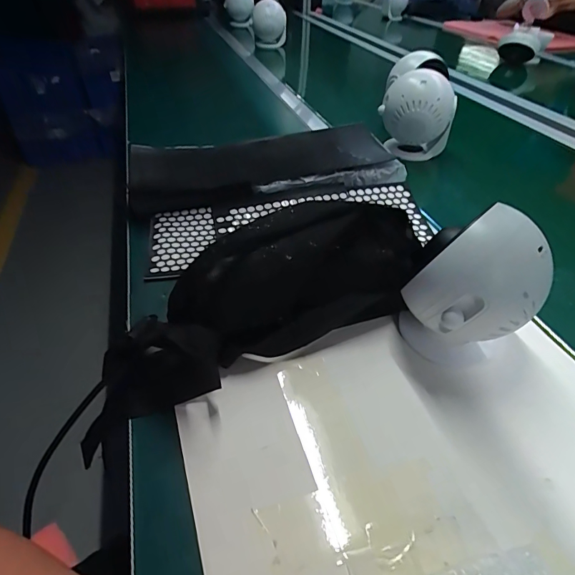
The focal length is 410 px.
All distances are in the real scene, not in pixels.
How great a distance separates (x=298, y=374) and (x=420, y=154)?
53.2 centimetres

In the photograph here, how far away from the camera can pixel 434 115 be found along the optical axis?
2.114 feet

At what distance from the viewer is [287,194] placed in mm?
542

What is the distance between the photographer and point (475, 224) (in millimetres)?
298

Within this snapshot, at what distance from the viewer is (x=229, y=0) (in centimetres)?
149.9

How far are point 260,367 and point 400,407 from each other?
0.123m

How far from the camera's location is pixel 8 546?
26.8cm

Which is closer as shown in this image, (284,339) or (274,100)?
(284,339)

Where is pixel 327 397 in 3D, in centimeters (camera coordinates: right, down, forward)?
(3.3, 9.2, 33.9)

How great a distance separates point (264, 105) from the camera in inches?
43.42

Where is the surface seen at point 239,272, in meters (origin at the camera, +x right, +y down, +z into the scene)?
(-0.041, -0.012, 0.340)

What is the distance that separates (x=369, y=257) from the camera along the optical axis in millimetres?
378

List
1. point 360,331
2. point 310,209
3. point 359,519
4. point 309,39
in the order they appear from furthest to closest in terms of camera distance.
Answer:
point 309,39, point 360,331, point 310,209, point 359,519

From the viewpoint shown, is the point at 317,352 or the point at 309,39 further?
the point at 309,39

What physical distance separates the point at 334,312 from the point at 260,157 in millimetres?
300

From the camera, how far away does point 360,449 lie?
30.6cm

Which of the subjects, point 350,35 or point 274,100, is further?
point 350,35

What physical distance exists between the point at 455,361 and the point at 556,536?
14.0 centimetres

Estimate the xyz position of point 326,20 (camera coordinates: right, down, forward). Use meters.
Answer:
(0.189, -1.297, 1.969)

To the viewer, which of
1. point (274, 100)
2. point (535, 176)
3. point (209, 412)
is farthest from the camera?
point (274, 100)

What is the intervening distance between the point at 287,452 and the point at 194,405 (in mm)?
84

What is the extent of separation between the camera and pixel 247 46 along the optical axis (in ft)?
5.441

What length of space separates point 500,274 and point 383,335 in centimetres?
12.7
